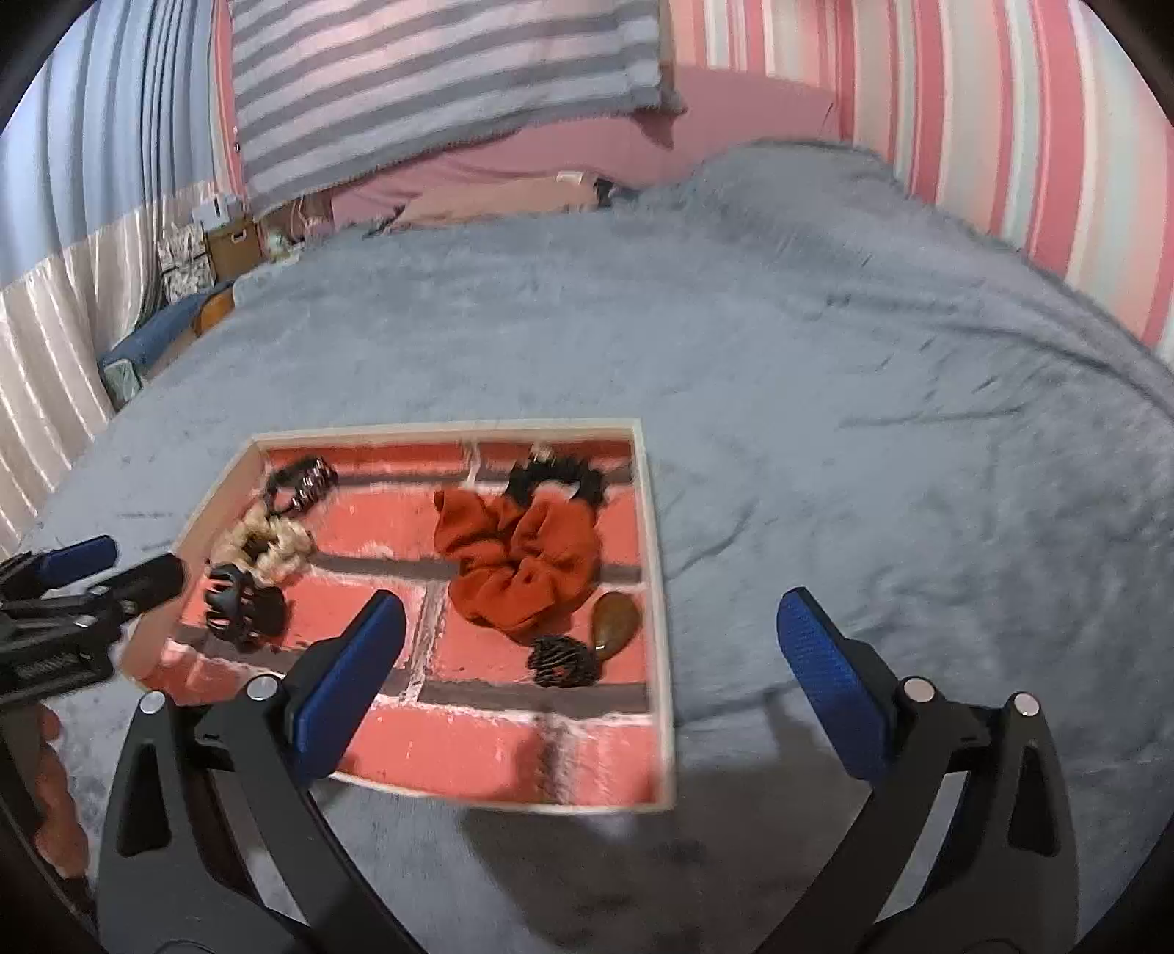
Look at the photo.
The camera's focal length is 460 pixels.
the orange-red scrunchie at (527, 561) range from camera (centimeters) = 22.4
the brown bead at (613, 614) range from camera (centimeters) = 22.7
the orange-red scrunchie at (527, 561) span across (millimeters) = 74
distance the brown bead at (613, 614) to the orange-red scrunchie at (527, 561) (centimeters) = 5.2
